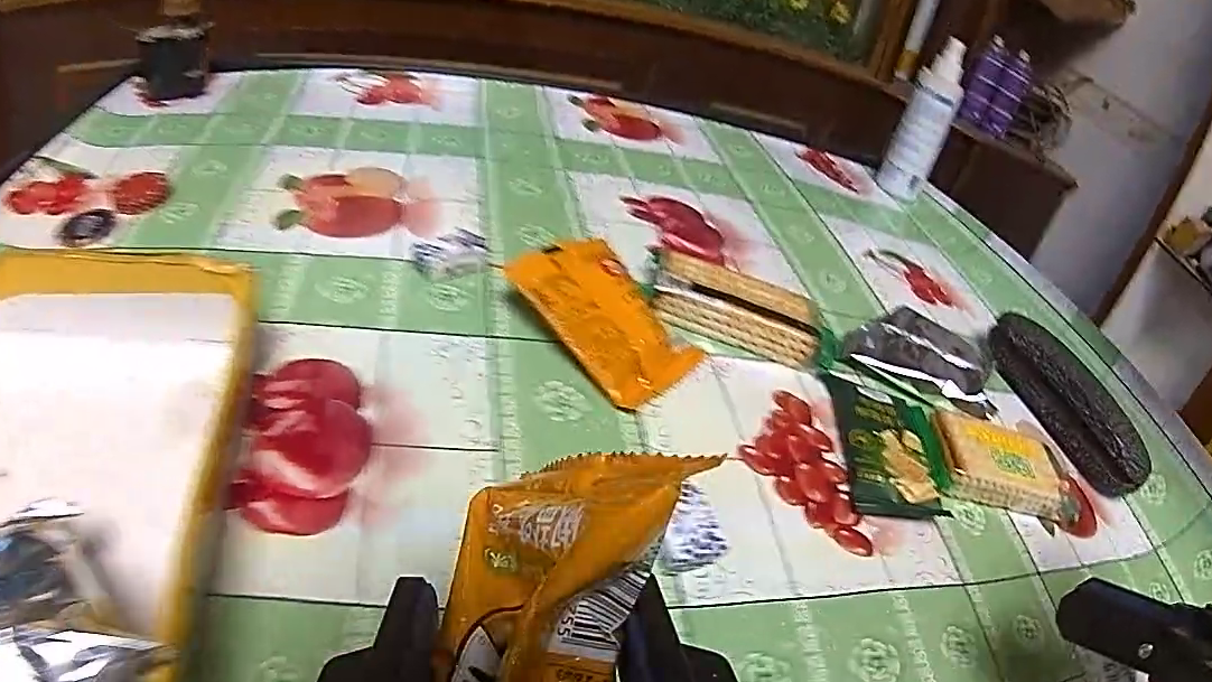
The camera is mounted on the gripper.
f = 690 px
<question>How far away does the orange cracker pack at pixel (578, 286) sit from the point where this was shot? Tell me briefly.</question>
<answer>The distance between the lens and the orange cracker pack at pixel (578, 286) is 30.7 cm.</answer>
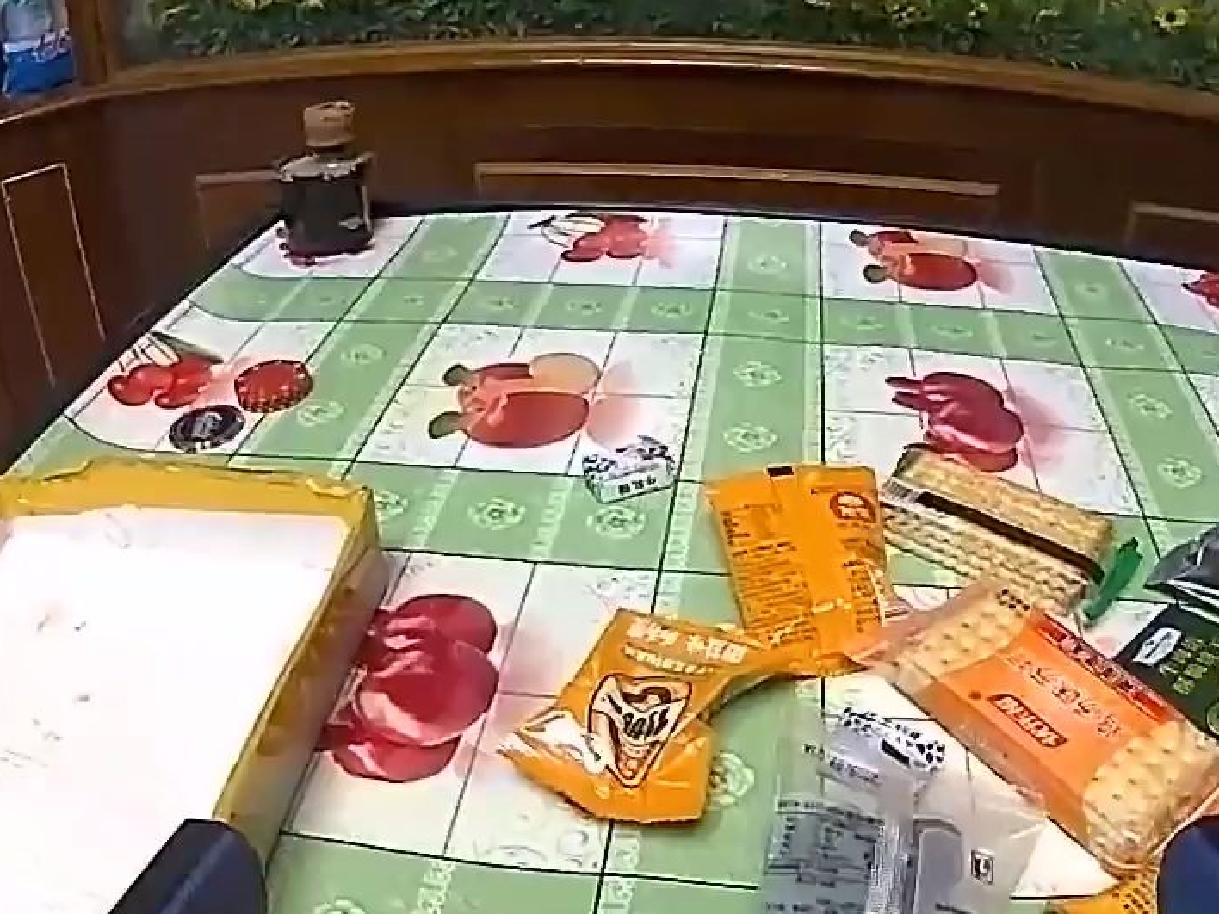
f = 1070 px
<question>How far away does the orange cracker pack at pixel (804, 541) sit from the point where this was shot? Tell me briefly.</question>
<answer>The distance between the lens and the orange cracker pack at pixel (804, 541) is 37.2 cm.</answer>
